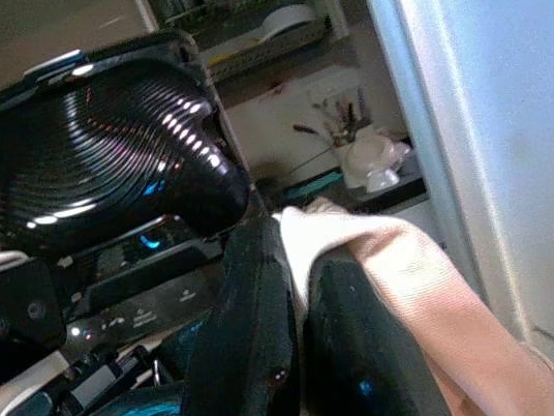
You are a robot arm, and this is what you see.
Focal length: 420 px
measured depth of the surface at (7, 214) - 0.67 metres
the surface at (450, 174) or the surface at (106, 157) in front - the surface at (450, 174)
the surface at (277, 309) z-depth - 0.07 metres
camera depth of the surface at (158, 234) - 0.71 metres
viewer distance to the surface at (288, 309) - 0.07 metres
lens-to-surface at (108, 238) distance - 0.70 metres
